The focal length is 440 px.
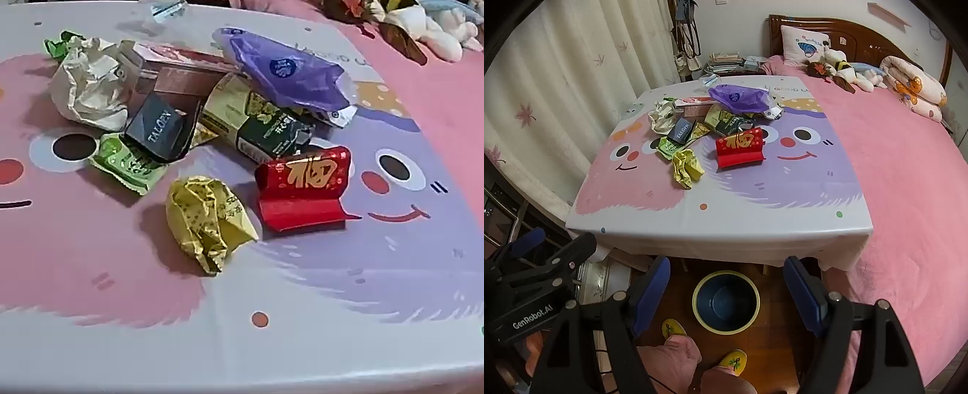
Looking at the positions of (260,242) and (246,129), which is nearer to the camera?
(260,242)

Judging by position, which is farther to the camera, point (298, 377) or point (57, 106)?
point (57, 106)

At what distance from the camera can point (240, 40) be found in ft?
1.339

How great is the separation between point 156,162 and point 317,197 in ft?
0.482

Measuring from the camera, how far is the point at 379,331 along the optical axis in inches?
12.92

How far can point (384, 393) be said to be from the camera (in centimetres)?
31.0

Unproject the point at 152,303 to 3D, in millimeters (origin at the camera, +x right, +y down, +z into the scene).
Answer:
(-61, 73, 296)

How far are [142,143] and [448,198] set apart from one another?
1.142ft

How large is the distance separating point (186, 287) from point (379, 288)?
0.545 ft

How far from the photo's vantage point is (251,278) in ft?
1.088

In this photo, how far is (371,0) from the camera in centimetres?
130.7

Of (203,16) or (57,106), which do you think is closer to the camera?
(57,106)

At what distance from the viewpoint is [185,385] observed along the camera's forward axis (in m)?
0.260

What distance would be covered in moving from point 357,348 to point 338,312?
0.032 metres

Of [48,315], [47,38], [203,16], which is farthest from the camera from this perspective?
[203,16]

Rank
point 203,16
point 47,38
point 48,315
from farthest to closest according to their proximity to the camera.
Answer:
point 203,16
point 47,38
point 48,315

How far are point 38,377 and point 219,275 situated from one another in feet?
0.491

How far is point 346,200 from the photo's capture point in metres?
0.426

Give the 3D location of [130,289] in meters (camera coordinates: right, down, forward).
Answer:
(-0.078, 0.065, 0.300)

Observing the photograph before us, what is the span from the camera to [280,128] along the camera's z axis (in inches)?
16.28

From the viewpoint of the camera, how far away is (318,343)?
30.7cm

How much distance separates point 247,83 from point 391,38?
0.986 meters

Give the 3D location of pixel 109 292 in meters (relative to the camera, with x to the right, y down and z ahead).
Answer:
(-0.091, 0.066, 0.293)
